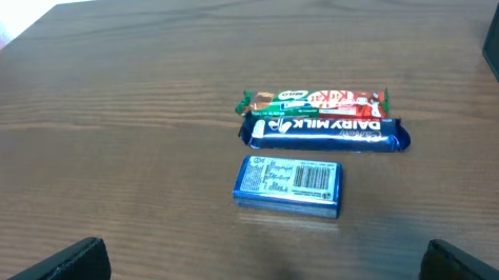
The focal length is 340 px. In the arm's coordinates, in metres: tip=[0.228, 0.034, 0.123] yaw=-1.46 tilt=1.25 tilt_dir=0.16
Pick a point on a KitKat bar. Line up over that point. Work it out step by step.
KitKat bar: at (323, 104)
Where the gripper would land: below the picture
Error right in the picture ~ 0.040 m
Error up in the picture ~ 0.197 m
Picture right, in the arm's axes = (cos(yaw), sin(yaw)) = (cos(-1.46), sin(-1.46)) = (0.111, -0.994)
Picture up, in the arm's axes = (-sin(yaw), cos(yaw)) = (0.994, 0.111)
Move = error right * picture right + error up * picture up = 0.040 * (0.111, -0.994) + 0.197 * (0.994, 0.111) = (0.200, -0.018) m
Goal = tip + move = (0.228, 0.034) + (0.200, -0.018) = (0.428, 0.016) m
Distance to move = sqrt(0.200**2 + (-0.018)**2) = 0.201 m
Lined up before the move (within 0.02 m)? 0.201 >= 0.02, so no
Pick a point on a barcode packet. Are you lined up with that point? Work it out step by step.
Barcode packet: at (283, 184)
Where the gripper would land: below the picture
Error right in the picture ~ 0.000 m
Error up in the picture ~ 0.110 m
Picture right, in the arm's axes = (cos(yaw), sin(yaw)) = (cos(-1.46), sin(-1.46)) = (0.111, -0.994)
Picture up, in the arm's axes = (-sin(yaw), cos(yaw)) = (0.994, 0.111)
Move = error right * picture right + error up * picture up = 0.000 * (0.111, -0.994) + 0.110 * (0.994, 0.111) = (0.109, 0.012) m
Goal = tip + move = (0.228, 0.034) + (0.109, 0.012) = (0.337, 0.046) m
Distance to move = sqrt(0.109**2 + 0.012**2) = 0.110 m
Lined up (within 0.02 m)? 0.110 >= 0.02, so no
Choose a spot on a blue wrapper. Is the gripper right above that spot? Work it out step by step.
Blue wrapper: at (297, 133)
Where the gripper would land: below the picture
Error right in the picture ~ 0.014 m
Error up in the picture ~ 0.168 m
Picture right, in the arm's axes = (cos(yaw), sin(yaw)) = (cos(-1.46), sin(-1.46)) = (0.111, -0.994)
Picture up, in the arm's axes = (-sin(yaw), cos(yaw)) = (0.994, 0.111)
Move = error right * picture right + error up * picture up = 0.014 * (0.111, -0.994) + 0.168 * (0.994, 0.111) = (0.169, 0.005) m
Goal = tip + move = (0.228, 0.034) + (0.169, 0.005) = (0.397, 0.039) m
Distance to move = sqrt(0.169**2 + 0.005**2) = 0.169 m
Lined up (within 0.02 m)? 0.169 >= 0.02, so no
